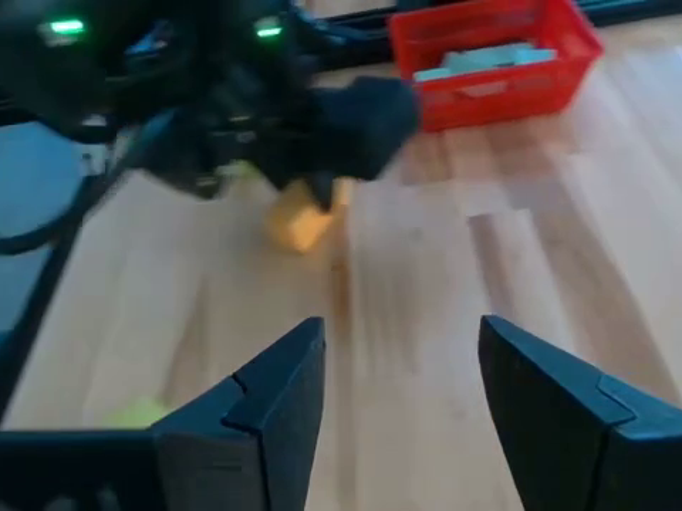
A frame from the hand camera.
1. How far away from the viewer does the red bin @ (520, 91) sit, in cm? Answer in JSON.
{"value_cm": 36.9}
2. How much do the fingers need to go left or right to get in line with the red bin, in cm? Answer in JSON. Positive means left.
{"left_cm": -11.4}
3. In the gripper's own coordinates, how far up or down is the red bin from its approach axis, in cm? Answer in JSON. Positive means down.
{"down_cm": -5.1}
